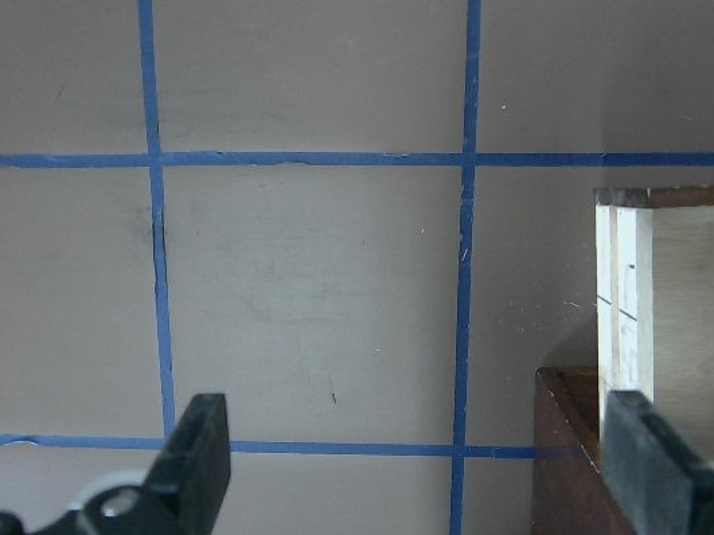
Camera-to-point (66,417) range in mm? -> Roughly 528 mm from the viewpoint.
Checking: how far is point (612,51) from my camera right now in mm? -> The depth is 442 mm.
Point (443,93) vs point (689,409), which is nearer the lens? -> It looks like point (689,409) is nearer.
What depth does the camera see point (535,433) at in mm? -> Roughly 496 mm from the viewpoint.
